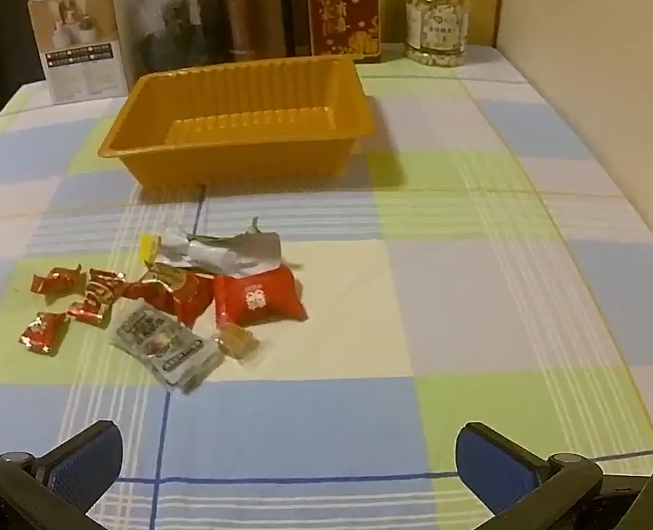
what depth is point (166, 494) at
0.281 metres
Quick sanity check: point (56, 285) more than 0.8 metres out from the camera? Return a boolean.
false
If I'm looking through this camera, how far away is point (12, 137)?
0.627 metres
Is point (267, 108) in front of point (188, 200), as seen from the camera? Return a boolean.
false
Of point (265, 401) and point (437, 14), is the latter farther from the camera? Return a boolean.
true
